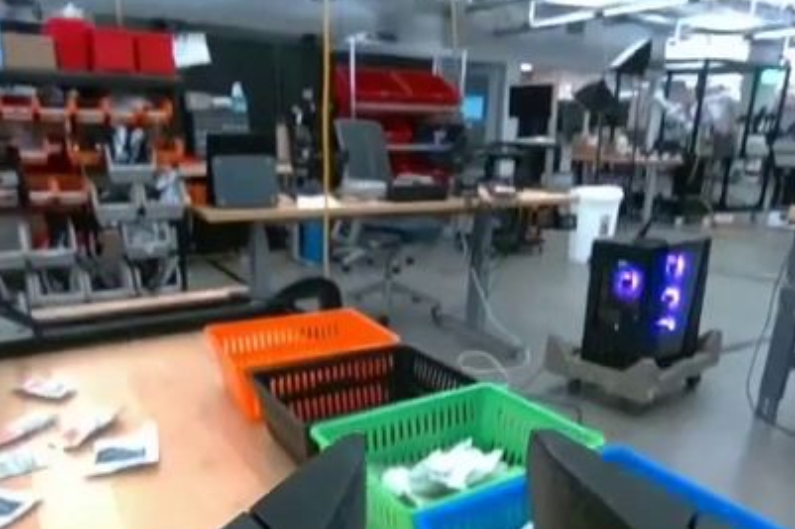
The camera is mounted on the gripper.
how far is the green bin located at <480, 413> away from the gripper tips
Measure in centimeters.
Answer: Estimated at 37.1 centimeters.
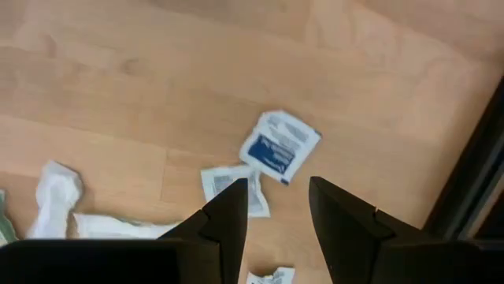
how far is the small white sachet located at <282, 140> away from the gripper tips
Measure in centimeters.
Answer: Estimated at 8.9 centimeters.
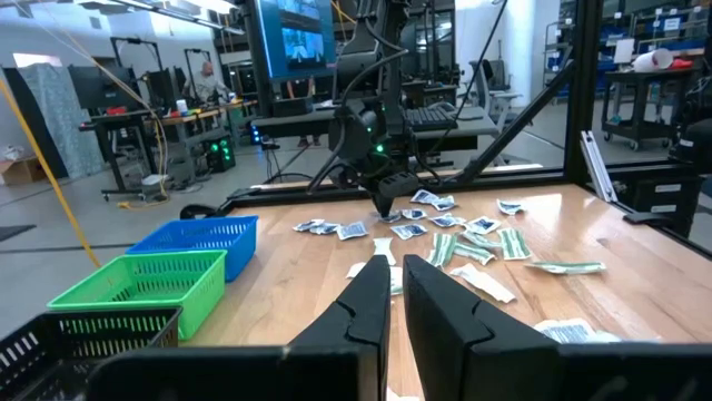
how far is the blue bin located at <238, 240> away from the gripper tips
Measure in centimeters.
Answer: Estimated at 41.5 centimeters.
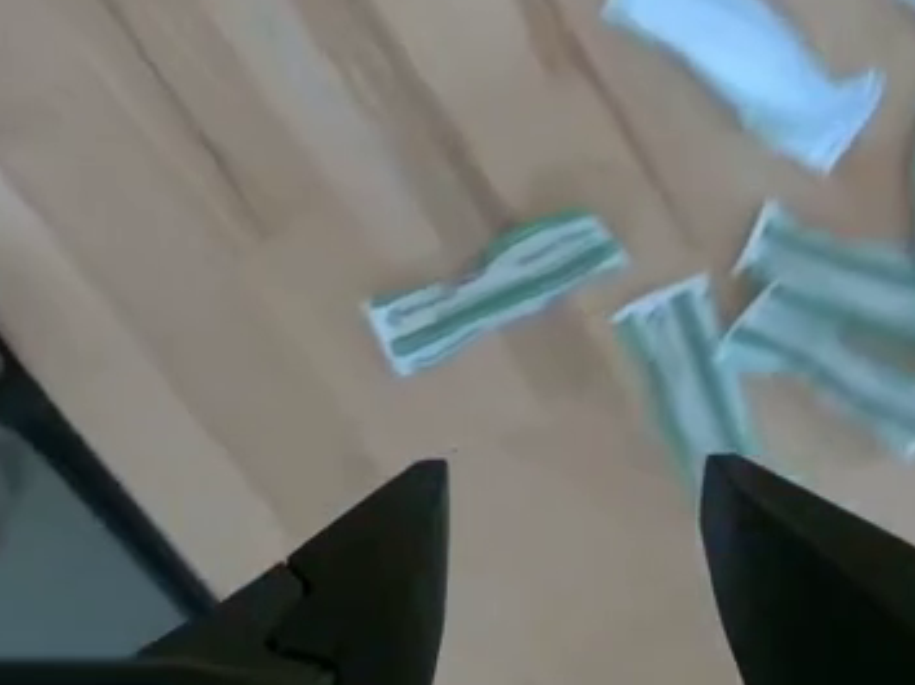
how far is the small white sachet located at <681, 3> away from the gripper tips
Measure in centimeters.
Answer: Estimated at 18.8 centimeters.
